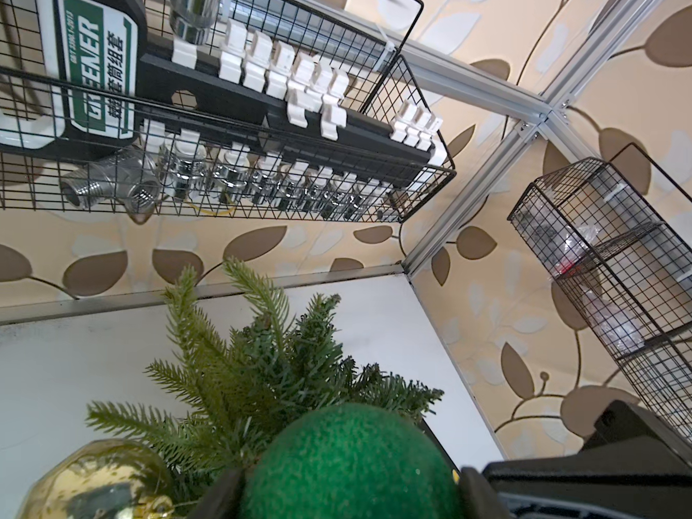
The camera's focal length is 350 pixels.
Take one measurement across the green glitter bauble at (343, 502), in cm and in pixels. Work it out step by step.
Actual size ≈ 4.9 cm
Edge pixels: (241, 502), (460, 502)
Apparent size = 460 - 241 = 219 px
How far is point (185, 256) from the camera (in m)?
0.539
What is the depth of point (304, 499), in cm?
7.2
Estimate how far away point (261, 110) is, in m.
0.228
